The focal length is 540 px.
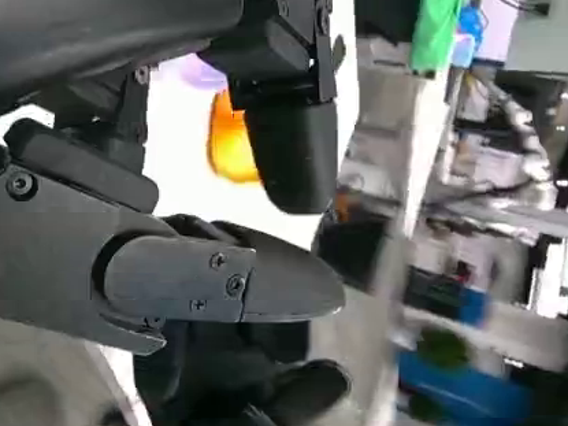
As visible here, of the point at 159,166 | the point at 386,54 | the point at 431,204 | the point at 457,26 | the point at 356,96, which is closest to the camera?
the point at 159,166

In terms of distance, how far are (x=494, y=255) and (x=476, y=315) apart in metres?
0.506

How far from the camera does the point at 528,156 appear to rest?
219.7 centimetres

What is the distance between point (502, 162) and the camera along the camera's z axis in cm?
302.8

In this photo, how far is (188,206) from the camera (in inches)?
16.33

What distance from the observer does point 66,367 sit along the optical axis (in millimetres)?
1372

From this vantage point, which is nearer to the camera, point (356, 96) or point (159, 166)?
point (159, 166)

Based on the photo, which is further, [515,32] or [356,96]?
[515,32]

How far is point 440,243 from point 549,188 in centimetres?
245.9

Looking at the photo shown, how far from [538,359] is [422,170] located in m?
3.542

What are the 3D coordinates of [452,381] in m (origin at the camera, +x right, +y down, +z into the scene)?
(1.359, 1.363, 4.561)

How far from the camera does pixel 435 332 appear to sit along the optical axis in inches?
180.13

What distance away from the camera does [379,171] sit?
2.473m

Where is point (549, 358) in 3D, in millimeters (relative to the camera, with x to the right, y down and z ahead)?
(2031, 1110, 4329)

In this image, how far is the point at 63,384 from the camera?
1.382m

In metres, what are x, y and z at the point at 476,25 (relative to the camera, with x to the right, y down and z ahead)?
(0.483, -0.473, 1.344)

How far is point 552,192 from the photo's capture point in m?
2.196

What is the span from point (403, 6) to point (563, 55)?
579 millimetres

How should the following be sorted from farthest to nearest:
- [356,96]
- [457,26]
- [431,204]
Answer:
[431,204], [457,26], [356,96]

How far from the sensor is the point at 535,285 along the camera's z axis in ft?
14.352

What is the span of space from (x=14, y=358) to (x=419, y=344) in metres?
3.891

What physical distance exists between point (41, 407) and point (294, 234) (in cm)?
98.1

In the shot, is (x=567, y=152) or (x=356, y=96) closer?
(x=356, y=96)
